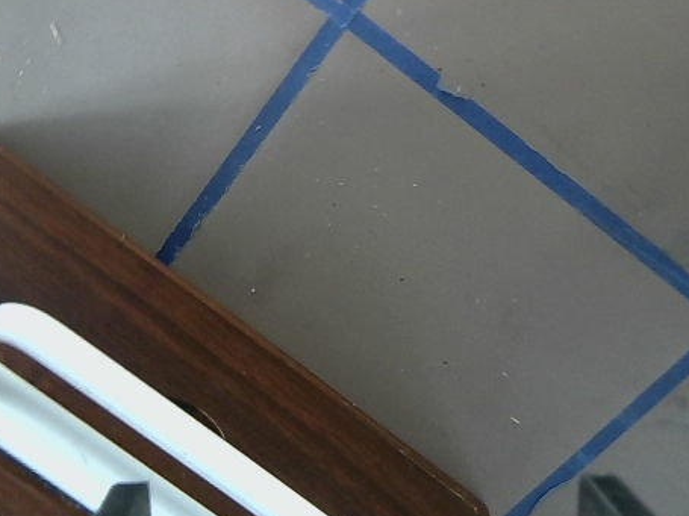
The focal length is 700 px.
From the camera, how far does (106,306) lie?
300mm

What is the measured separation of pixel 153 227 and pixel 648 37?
10.03 inches

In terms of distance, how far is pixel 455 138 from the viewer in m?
0.340

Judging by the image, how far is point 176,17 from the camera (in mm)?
331

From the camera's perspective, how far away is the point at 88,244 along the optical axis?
0.330 meters

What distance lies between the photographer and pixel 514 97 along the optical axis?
33.2 cm

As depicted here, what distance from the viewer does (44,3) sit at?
334 mm

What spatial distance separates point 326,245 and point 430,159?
68 mm

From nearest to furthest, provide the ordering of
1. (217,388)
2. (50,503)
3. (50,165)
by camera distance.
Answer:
(50,503)
(217,388)
(50,165)

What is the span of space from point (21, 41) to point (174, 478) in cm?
23.0

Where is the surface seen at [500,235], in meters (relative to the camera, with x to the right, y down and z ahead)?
(0.077, -0.011, 0.353)

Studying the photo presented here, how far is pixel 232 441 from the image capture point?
28.5 centimetres

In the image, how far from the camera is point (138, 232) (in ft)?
1.204

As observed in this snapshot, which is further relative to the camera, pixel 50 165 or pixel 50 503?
pixel 50 165

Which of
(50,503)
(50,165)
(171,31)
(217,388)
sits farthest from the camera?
(50,165)

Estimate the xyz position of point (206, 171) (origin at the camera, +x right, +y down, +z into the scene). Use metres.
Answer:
(-0.070, -0.044, 0.354)

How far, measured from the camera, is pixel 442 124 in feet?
1.109

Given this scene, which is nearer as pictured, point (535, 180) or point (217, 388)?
point (217, 388)

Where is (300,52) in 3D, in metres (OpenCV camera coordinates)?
(-0.021, -0.098, 0.332)

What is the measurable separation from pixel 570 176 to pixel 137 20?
0.727ft

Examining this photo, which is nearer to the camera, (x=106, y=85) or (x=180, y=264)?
(x=106, y=85)

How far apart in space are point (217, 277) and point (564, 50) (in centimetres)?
20.4

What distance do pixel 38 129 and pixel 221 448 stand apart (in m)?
0.221
